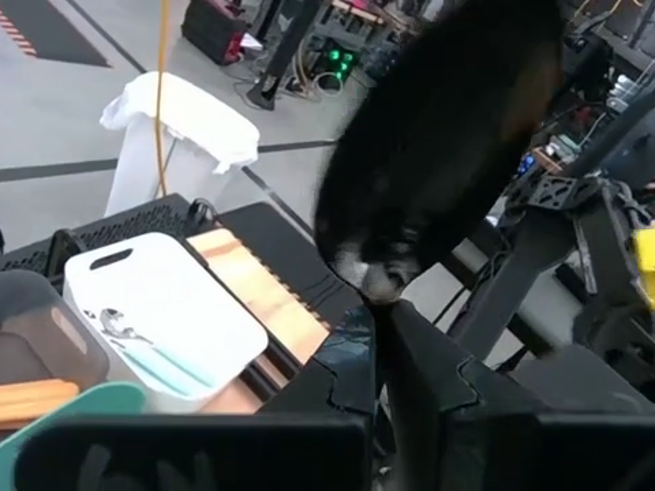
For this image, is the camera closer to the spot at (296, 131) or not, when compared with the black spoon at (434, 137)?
Nope.
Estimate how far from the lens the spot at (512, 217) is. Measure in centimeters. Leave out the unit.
47.1
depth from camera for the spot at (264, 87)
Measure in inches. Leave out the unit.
136.7
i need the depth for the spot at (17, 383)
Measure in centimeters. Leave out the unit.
39.4
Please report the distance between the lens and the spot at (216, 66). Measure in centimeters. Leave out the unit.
360.7
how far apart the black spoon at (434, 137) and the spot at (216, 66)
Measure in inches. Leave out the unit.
154.1
